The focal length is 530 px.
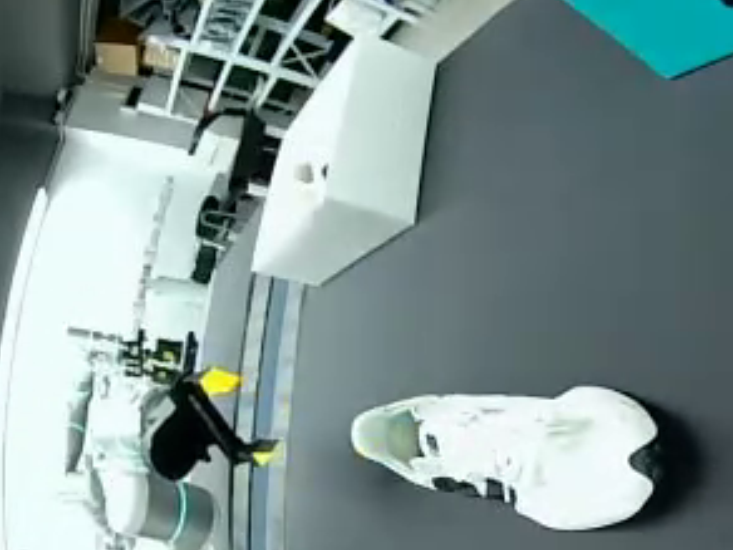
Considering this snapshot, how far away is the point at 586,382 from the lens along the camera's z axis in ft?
1.286

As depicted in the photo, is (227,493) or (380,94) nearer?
(380,94)

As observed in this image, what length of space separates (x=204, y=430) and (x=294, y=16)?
4.107 metres

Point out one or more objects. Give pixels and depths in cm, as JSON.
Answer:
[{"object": "sneaker", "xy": [513, 455], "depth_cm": 34.8}, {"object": "white box", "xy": [352, 156], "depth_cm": 71.3}]

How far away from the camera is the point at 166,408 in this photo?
0.616 meters

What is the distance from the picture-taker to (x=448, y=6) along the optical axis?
3033 mm

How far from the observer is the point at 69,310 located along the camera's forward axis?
4.418 m

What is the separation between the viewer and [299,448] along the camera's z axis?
99.2 centimetres

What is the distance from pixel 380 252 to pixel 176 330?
3.871m

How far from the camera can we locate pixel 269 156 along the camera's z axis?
4.105 m

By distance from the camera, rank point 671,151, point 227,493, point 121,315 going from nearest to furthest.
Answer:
1. point 671,151
2. point 227,493
3. point 121,315

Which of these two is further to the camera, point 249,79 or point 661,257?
point 249,79

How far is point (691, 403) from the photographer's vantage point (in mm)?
299

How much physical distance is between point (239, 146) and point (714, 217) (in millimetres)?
3747

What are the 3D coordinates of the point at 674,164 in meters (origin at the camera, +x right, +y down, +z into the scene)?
(0.236, -0.100, 0.366)

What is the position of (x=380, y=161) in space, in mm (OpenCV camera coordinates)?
(14, -158, 732)

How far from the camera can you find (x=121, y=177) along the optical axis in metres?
4.852

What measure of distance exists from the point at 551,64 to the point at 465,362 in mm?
358
